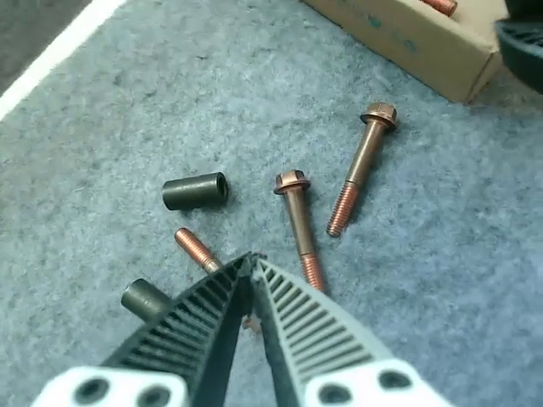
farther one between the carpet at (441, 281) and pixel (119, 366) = carpet at (441, 281)
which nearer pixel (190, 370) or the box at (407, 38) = pixel (190, 370)
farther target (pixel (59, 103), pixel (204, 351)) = pixel (59, 103)
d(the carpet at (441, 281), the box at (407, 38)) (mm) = 121
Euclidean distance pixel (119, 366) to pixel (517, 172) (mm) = 196
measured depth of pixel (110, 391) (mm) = 70
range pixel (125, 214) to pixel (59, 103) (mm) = 104
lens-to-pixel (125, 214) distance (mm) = 240
